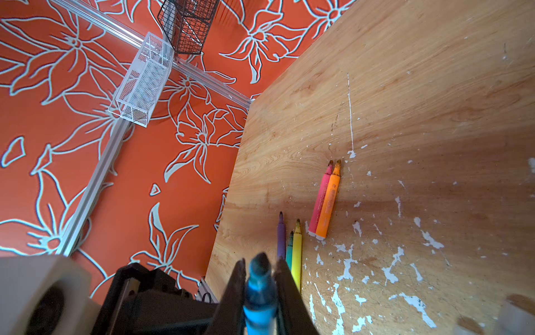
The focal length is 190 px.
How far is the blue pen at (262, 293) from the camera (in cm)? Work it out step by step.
Real size ≈ 1.1 cm
Opposite edges: (245, 293), (276, 293)
Size in the image = 276 − 245 = 31 px
Distance from the camera = focal length × real size ÷ size in the image = 190 × 1.1 ÷ 31 = 6.7 cm
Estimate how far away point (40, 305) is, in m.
0.066
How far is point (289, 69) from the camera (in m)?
0.635
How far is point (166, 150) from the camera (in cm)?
72.5
